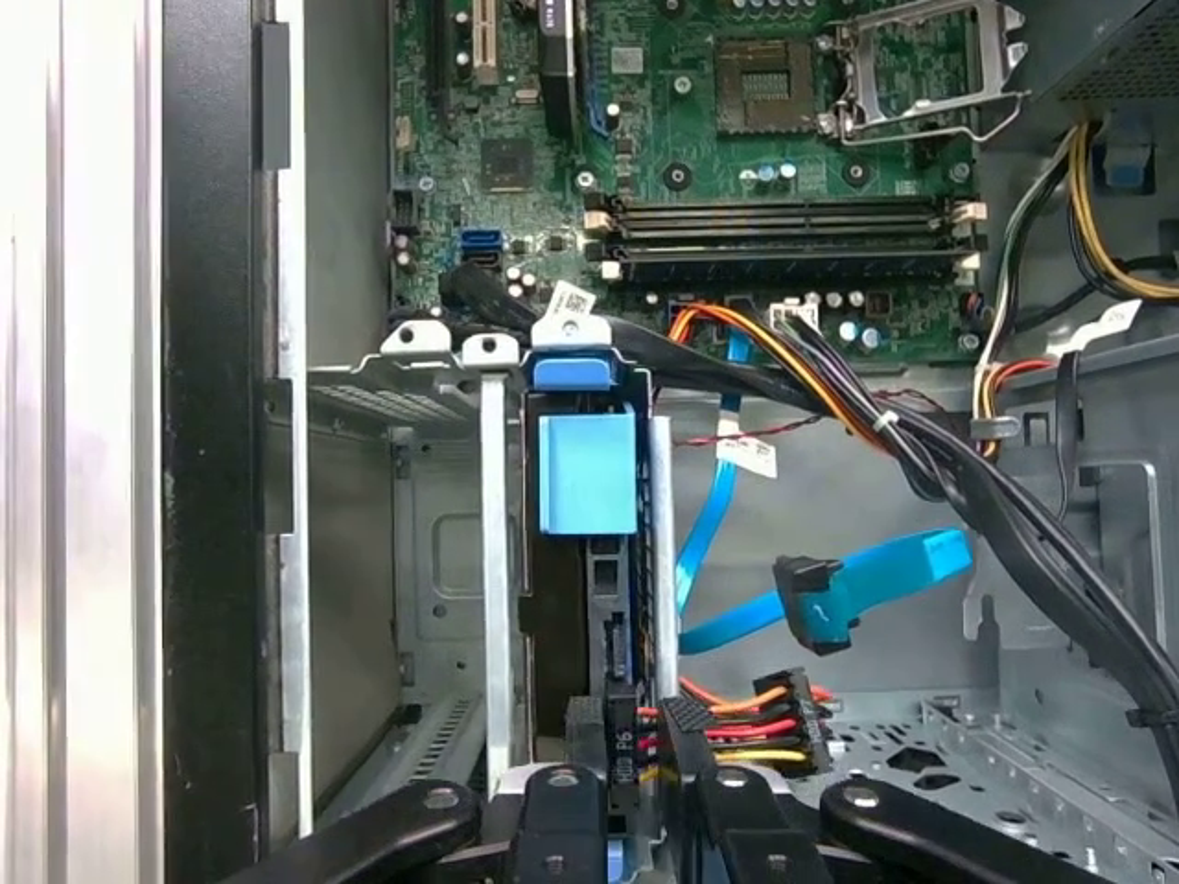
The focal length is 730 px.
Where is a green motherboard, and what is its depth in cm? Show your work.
Position in the image: (702, 100)
Edge pixels: (395, 183), (975, 183)
Span in the image = 975 - 395 = 580 px
True span ≈ 24.3 cm
Distance from the camera = focal length × true span / span in the image = 730 × 24.3 / 580 = 30.6 cm
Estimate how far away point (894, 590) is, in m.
0.175
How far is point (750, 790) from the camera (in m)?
0.110
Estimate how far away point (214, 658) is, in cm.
14.3
